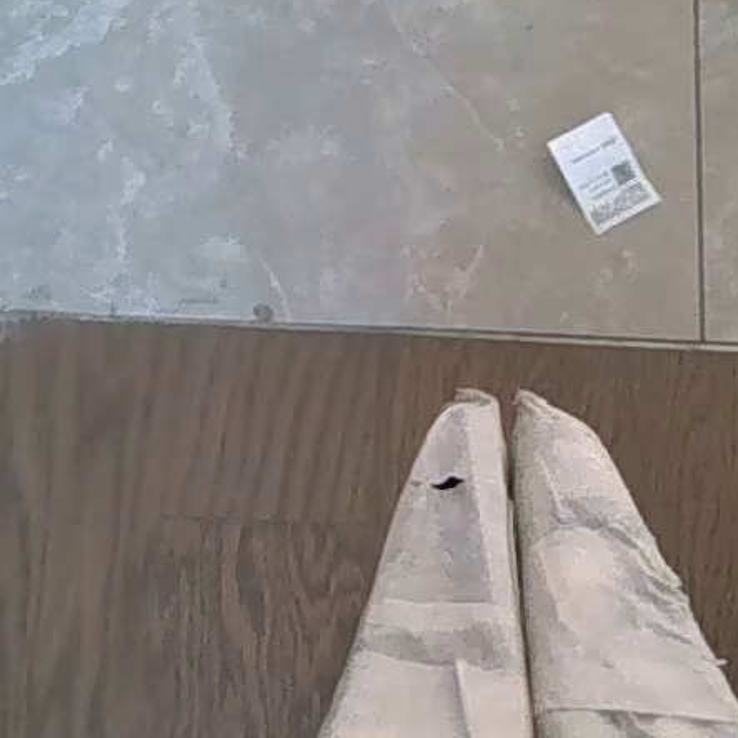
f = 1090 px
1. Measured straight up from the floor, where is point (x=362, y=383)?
0.0cm
